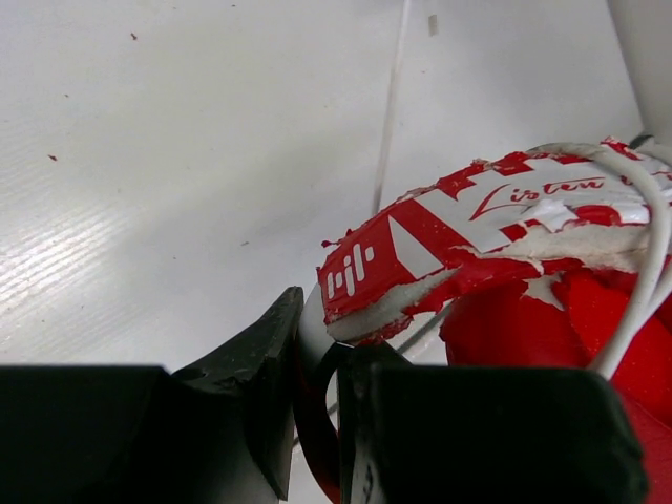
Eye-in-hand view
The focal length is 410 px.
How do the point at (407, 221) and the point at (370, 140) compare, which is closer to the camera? Between the point at (370, 140) and the point at (407, 221), the nearer to the camera turns out to be the point at (407, 221).
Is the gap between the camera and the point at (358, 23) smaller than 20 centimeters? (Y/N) N
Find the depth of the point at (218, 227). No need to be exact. From the viewpoint of this photo, the point at (218, 227) is 35 centimeters away.
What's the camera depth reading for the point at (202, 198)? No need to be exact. The point at (202, 198) sits 34 centimeters from the camera.
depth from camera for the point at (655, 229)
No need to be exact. The photo places the point at (655, 229) at a depth of 7 centimeters.
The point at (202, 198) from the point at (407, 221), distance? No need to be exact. The actual distance between the point at (202, 198) and the point at (407, 221) is close to 28 centimeters.
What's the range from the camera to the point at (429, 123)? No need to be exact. Relative to the camera, the point at (429, 123) sits at a depth of 44 centimeters.
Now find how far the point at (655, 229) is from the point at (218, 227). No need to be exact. Measured point to point, the point at (218, 227) and the point at (655, 229) are 32 centimeters apart.
